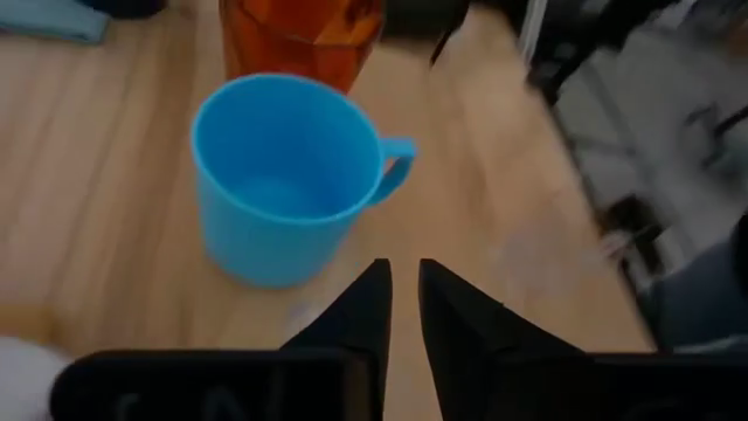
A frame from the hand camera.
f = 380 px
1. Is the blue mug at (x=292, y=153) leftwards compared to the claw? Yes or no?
yes
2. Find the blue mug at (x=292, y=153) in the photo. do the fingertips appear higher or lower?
lower
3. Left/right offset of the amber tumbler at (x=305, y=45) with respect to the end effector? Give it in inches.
left 1.8 in
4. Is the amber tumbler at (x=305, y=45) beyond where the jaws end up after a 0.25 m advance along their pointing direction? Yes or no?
no
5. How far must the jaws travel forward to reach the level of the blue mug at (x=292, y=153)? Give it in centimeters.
about 12.9 cm
